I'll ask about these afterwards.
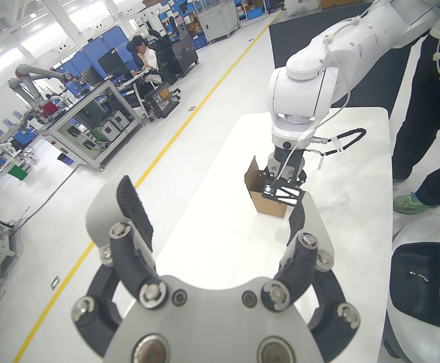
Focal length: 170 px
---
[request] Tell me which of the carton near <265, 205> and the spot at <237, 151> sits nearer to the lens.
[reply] The carton near <265, 205>.
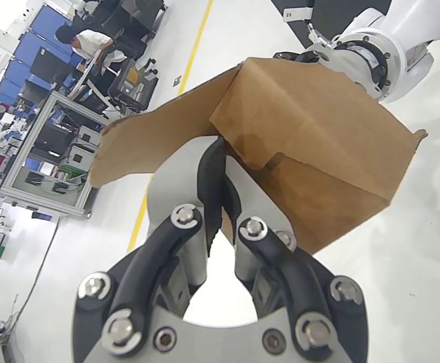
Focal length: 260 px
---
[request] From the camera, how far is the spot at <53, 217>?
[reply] 3.96 m.
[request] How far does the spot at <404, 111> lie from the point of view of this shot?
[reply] 0.40 m.
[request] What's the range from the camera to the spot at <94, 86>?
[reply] 2.90 m.
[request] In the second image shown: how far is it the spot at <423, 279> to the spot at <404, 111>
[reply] 0.25 m.
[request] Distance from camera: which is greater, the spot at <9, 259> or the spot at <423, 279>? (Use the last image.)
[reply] The spot at <9, 259>.
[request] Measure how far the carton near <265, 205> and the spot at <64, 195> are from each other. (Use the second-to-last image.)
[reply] 3.62 m.
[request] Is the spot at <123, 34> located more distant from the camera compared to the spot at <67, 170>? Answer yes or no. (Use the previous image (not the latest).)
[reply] Yes.
